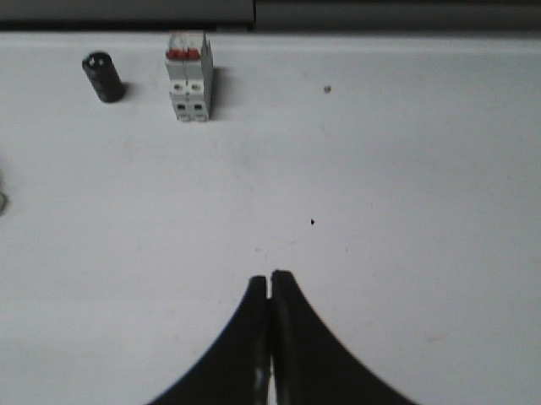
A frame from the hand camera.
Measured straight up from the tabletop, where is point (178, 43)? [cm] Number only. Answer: 7.2
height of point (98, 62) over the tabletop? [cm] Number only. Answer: 4.9
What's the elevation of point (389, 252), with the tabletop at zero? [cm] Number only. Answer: 0.0
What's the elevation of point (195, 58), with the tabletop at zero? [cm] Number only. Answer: 7.3
